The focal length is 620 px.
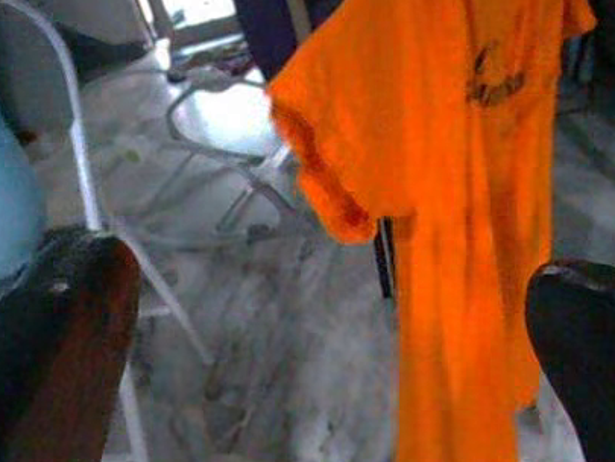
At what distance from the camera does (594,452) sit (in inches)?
3.41

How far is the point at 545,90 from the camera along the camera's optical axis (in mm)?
586

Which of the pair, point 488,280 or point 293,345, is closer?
point 488,280

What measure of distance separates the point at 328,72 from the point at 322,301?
914mm

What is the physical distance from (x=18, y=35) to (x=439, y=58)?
58.6 cm

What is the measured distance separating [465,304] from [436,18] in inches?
9.93

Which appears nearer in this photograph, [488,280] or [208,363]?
[488,280]

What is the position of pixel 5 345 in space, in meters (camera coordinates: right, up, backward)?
(-0.033, -0.012, -0.066)

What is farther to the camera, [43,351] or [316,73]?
[316,73]

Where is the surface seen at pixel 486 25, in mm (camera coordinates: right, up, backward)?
(144, 166, -498)

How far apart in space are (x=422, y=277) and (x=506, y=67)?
7.70 inches

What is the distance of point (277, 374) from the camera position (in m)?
1.132

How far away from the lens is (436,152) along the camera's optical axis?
486 millimetres

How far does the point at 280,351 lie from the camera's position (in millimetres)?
1176

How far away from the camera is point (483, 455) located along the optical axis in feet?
2.136

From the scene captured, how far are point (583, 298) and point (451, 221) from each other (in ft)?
1.422

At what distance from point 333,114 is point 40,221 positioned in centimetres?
59.5

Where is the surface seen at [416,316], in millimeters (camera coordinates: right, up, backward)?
(99, -78, -560)

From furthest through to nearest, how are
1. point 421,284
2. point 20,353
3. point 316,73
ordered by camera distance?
point 421,284 → point 316,73 → point 20,353

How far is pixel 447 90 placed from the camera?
1.530ft

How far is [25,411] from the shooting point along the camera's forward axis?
62 millimetres

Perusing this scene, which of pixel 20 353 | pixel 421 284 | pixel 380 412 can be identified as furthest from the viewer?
pixel 380 412

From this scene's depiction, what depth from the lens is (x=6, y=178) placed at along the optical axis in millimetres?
777
